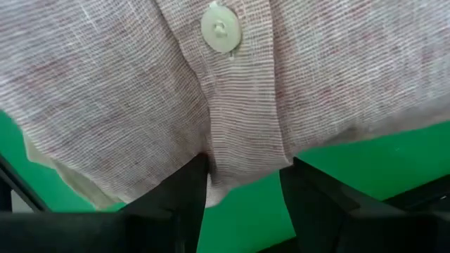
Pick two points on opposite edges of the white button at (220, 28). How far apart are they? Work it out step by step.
True size ~ 1.3 cm
Edges: (203, 16), (239, 42)
Size in pixels = sqrt((239 - 203)**2 + (42 - 16)**2) = 44 px
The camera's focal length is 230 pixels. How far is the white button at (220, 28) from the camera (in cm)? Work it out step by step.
Depth = focal length * true size / size in pixels = 230 * 1.3 / 44 = 6.8 cm
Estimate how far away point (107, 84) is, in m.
0.083
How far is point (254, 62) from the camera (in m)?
0.074
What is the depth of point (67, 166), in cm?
9.3
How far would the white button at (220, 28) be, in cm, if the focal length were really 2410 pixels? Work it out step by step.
Depth = focal length * true size / size in pixels = 2410 * 1.3 / 44 = 71.2 cm
